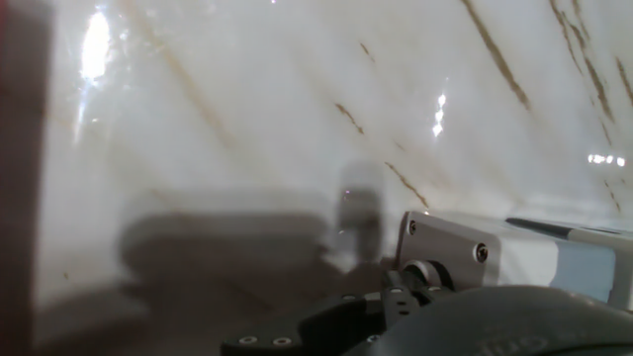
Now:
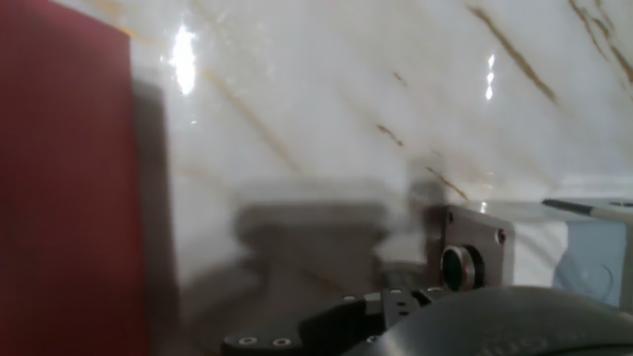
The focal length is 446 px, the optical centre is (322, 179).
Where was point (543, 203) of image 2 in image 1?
[507, 221]
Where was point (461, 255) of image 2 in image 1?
[426, 272]
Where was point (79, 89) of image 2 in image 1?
out of view
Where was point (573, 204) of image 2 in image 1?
[545, 224]
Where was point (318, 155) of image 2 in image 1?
[259, 132]
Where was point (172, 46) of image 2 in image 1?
out of view
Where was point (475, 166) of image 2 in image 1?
[440, 170]
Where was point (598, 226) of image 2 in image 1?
[586, 248]
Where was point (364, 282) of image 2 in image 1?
[299, 301]
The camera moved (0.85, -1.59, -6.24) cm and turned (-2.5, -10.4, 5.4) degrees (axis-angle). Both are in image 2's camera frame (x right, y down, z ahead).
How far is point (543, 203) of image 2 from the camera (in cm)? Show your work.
Match in image 1: (507, 221)
Lens distortion: small
Corrected for the turn = (507, 221) rotated by (2.5, 10.4, -5.4) degrees = (613, 181)
Disparity in x = 613 - 543 = 70 px
Pixels from centre = 613 - 322 = 291 px
Depth = (focal length * move right - pixels from centre * move ahead) / disparity = (446 * 0.85 - 291 * (-6.24)) / 70 = (379.1 - (-1815.84)) / 70 = 2194.94 / 70 = 31.4 cm
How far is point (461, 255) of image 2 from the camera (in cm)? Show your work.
Match in image 1: (426, 272)
Lens distortion: small
Corrected for the turn = (426, 272) rotated by (2.5, 10.4, -5.4) degrees = (523, 242)
Disparity in x = 523 - 461 = 62 px
Pixels from centre = 523 - 322 = 201 px
Depth = (focal length * move right - pixels from centre * move ahead) / disparity = (446 * 0.85 - 201 * (-6.24)) / 62 = (379.1 - (-1254.24)) / 62 = 1633.34 / 62 = 26.3 cm
